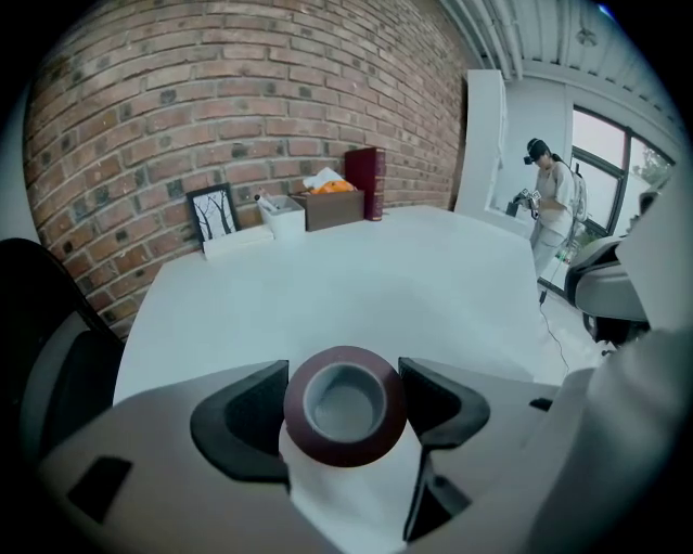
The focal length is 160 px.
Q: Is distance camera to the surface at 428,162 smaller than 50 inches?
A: yes
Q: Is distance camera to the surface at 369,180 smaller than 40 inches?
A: yes
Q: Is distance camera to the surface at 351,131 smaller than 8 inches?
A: no
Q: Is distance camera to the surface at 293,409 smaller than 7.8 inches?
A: yes
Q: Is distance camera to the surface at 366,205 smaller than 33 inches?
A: yes
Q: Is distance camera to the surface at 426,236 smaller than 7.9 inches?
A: no
